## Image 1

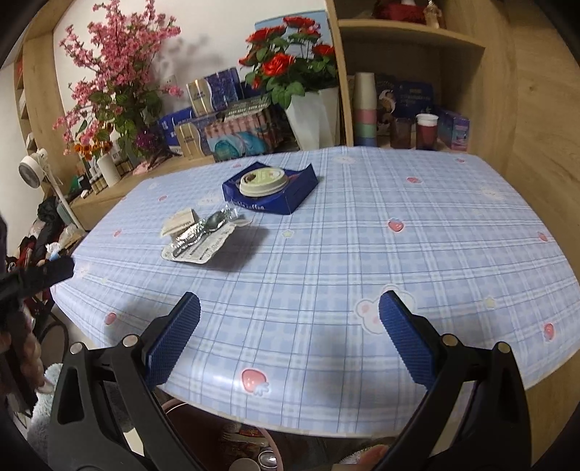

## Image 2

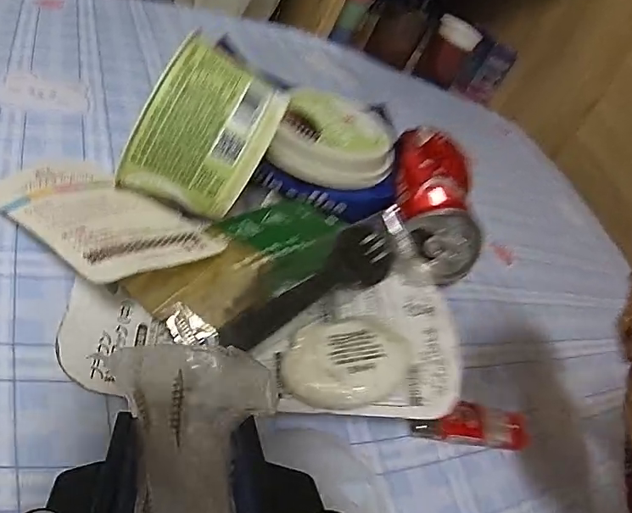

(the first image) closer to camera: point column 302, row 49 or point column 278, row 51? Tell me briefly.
Point column 278, row 51 is closest.
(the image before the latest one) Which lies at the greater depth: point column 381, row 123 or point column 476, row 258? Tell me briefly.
Point column 381, row 123 is further away.
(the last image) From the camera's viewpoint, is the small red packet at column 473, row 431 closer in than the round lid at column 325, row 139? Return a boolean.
True
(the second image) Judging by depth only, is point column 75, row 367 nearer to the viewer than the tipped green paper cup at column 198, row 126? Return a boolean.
True
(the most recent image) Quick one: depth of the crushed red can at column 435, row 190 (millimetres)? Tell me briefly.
Roughly 300 mm from the viewpoint.
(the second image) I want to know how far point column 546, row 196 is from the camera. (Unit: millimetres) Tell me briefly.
619 mm from the camera.
